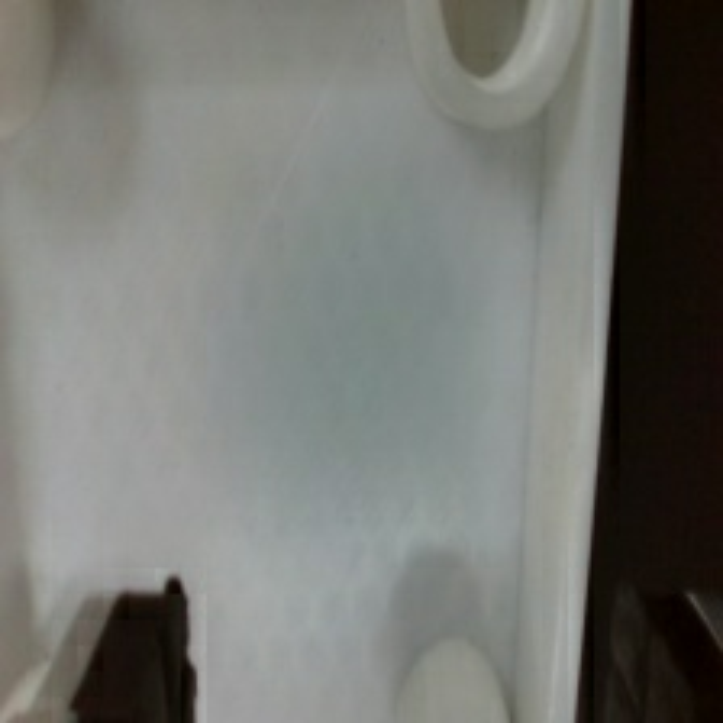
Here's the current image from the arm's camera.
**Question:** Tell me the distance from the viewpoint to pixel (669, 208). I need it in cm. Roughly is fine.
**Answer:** 13 cm

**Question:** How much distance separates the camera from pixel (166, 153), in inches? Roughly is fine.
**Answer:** 5 in

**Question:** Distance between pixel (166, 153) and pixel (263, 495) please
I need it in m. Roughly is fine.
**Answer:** 0.06 m

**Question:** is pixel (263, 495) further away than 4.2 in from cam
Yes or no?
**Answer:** yes

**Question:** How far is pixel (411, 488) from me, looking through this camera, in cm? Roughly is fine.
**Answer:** 14 cm

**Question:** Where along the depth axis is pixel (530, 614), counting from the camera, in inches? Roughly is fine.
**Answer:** 6 in

